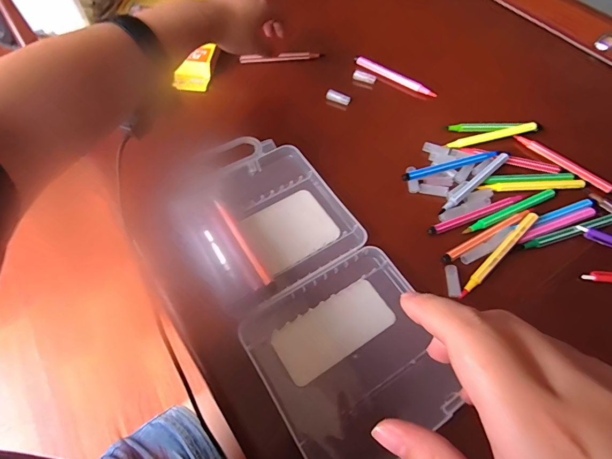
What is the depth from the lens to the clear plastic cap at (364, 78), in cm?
50.4
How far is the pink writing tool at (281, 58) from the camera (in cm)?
52.2
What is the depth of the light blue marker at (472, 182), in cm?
40.4
